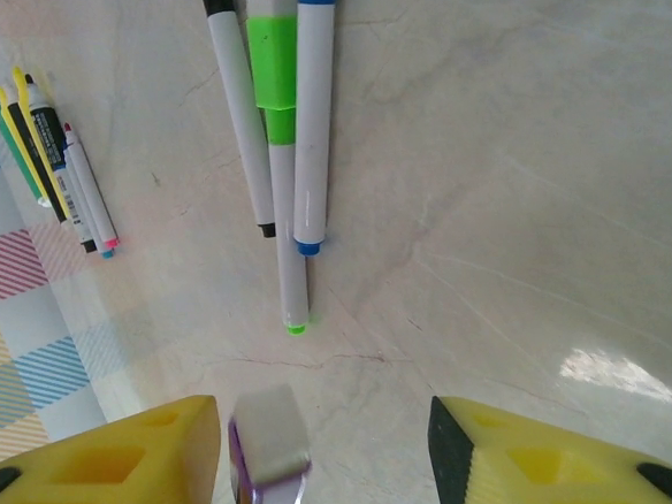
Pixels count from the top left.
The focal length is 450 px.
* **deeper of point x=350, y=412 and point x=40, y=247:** point x=40, y=247
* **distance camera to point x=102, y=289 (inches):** 15.7
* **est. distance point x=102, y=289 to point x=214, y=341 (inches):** 8.2
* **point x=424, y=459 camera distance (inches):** 6.0
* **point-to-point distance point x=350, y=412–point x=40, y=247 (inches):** 21.8
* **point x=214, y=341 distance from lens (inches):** 9.8
